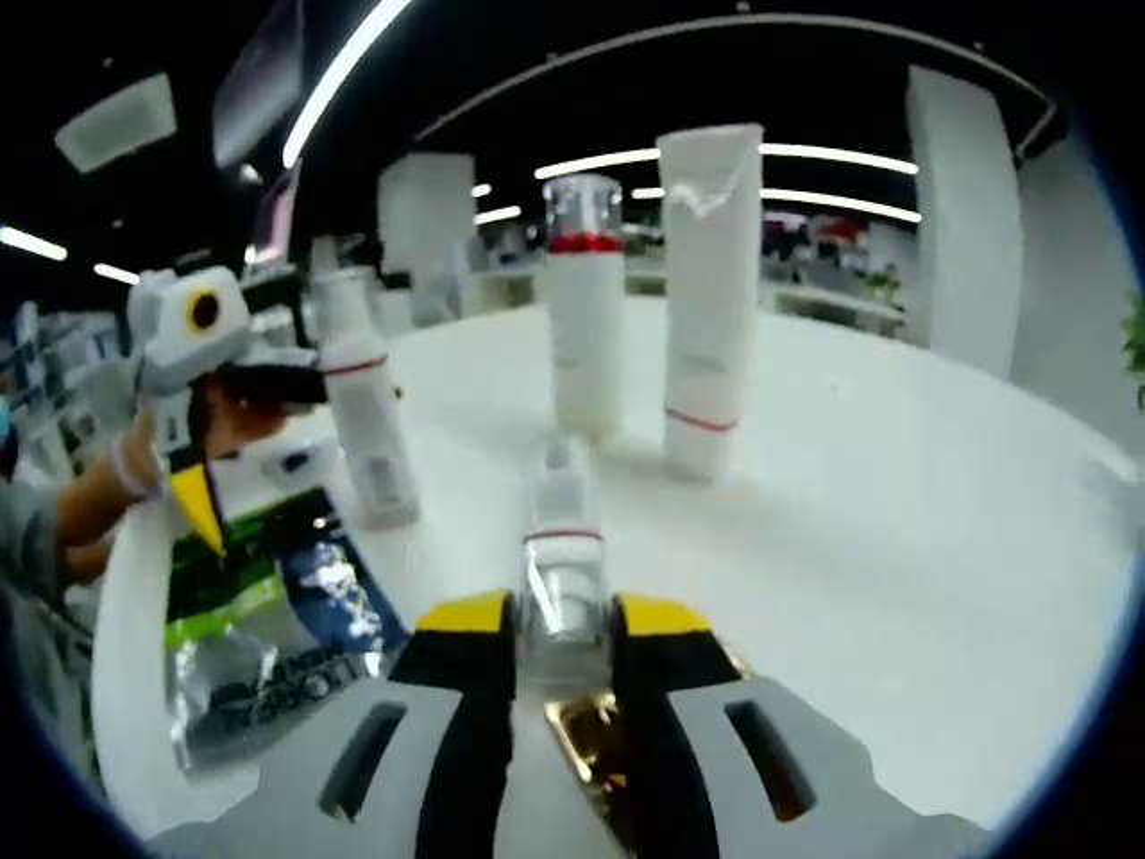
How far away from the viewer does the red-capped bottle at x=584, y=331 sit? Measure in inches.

Around 8.4 in.

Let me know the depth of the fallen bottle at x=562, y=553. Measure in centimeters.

Looks like 12.2 cm.

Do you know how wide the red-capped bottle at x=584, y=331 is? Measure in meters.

Something like 0.045 m.

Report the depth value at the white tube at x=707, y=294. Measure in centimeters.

It's about 16.1 cm away.

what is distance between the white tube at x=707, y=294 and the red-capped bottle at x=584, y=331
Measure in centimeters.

I get 7.7 cm.

